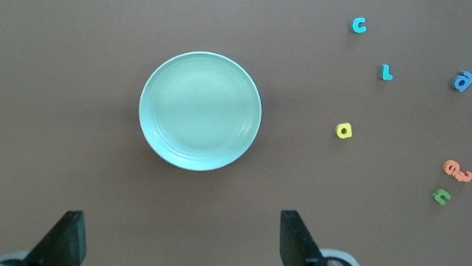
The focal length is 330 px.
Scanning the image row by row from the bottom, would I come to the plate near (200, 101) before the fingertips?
no

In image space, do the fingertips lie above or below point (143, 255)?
above

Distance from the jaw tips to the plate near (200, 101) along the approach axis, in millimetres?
around 391 millimetres

